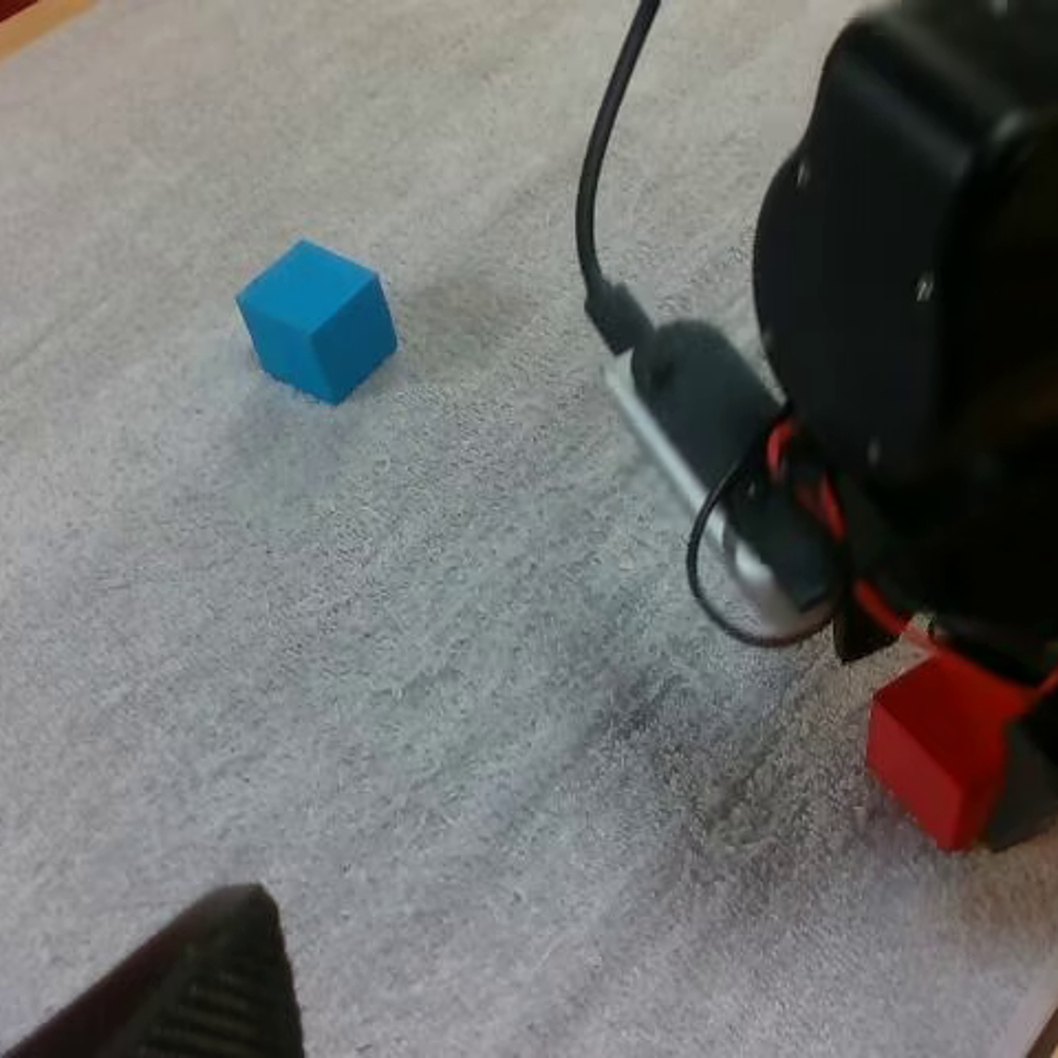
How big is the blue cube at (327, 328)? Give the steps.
Physical size ≈ 5.4 cm
Opposite edges: (270, 268), (369, 372)
Apparent size = sqrt((369 - 270)^2 + (372 - 268)^2) = 144 px
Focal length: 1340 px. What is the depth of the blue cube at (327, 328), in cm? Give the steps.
Distance from the camera = focal length * physical size / apparent size = 1340 * 5.4 / 144 = 50.3 cm
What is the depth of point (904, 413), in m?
0.231
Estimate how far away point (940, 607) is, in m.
0.289
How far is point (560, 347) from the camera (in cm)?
54.7
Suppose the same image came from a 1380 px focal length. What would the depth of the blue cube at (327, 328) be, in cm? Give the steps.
Distance from the camera = focal length * physical size / apparent size = 1380 * 5.4 / 144 = 51.8 cm
